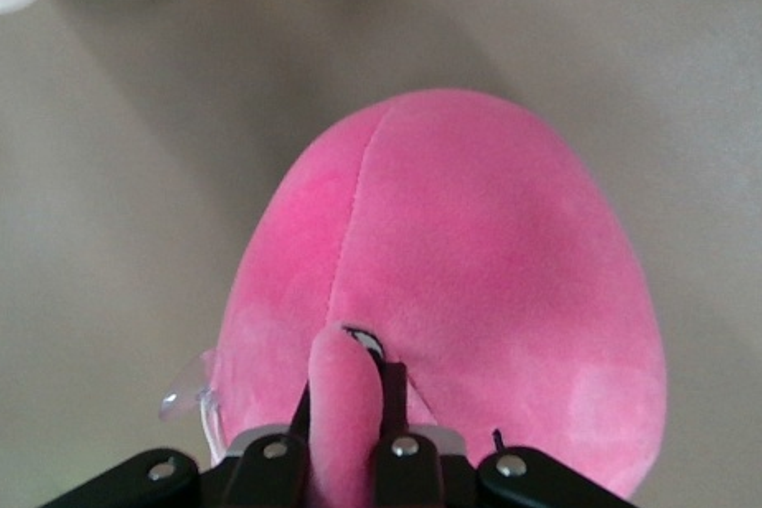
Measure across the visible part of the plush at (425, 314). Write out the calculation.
Actual size ≈ 13.5 cm
Edge pixels: (211, 361), (638, 268)
Size in pixels = √((638 - 211)² + (361 - 268)²) = 437 px
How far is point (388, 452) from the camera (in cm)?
11.5
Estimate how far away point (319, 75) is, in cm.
46.6
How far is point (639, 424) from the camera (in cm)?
18.2
